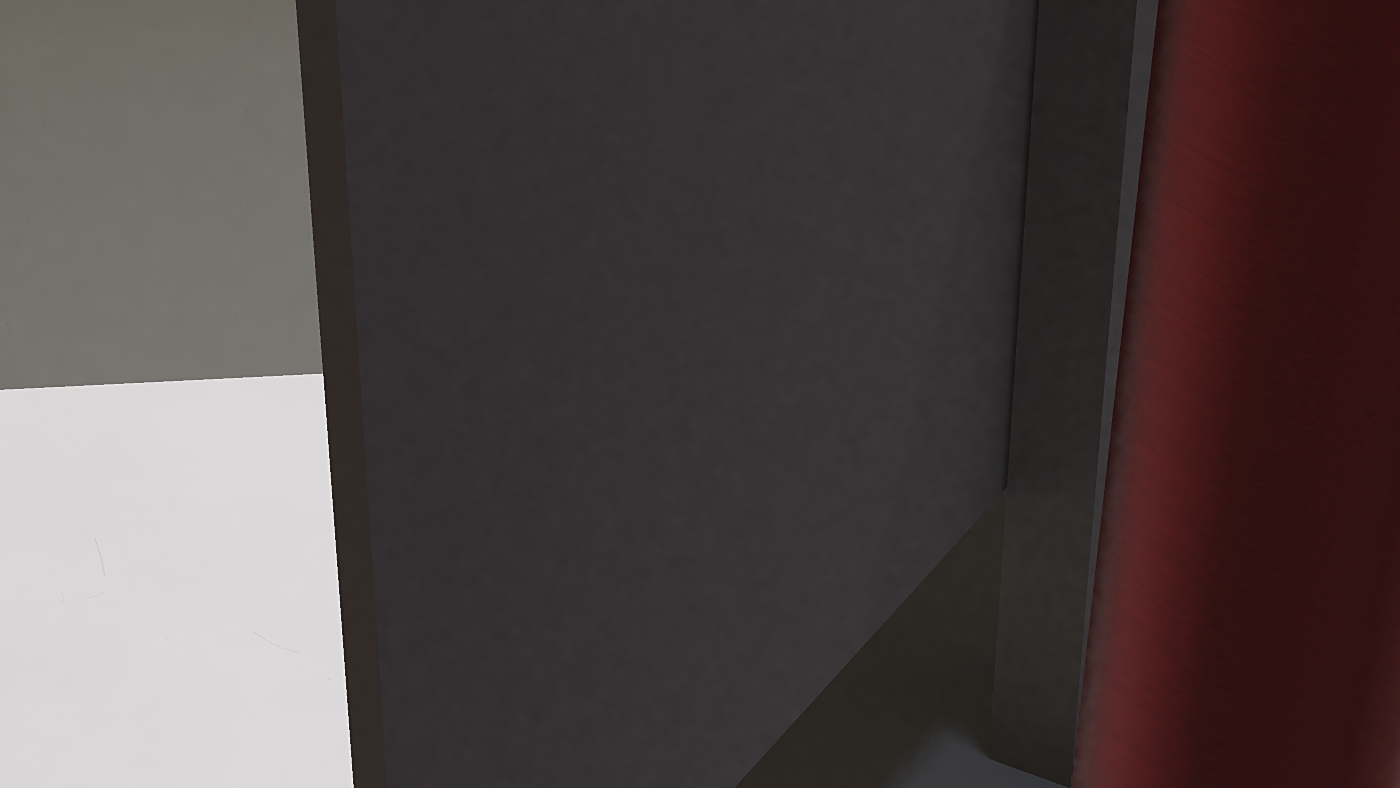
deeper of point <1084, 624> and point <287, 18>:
point <287, 18>
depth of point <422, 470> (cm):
56
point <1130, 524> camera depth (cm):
37
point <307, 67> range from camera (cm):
51
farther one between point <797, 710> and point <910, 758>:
point <910, 758>
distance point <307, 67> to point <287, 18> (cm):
255
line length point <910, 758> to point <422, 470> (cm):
35
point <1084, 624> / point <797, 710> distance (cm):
12
